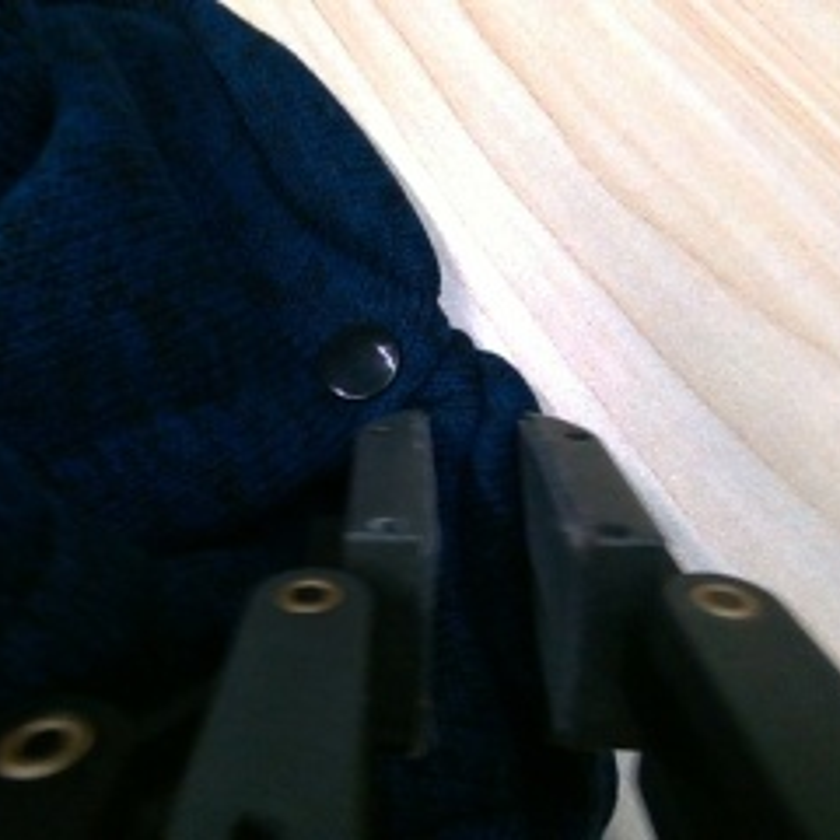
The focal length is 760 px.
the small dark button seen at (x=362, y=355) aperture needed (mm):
11
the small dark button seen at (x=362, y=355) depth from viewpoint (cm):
10.4
